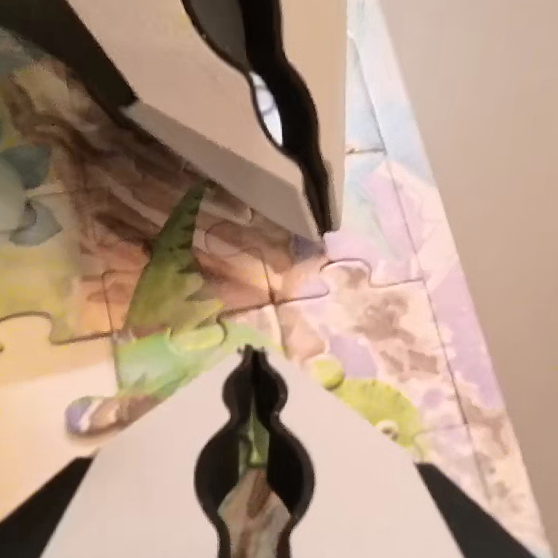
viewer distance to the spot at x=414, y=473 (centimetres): 8.8
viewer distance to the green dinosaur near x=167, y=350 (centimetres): 15.7
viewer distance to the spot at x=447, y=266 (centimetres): 18.1
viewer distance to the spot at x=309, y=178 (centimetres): 15.6
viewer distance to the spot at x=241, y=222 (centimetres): 17.7
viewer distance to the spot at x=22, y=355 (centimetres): 15.2
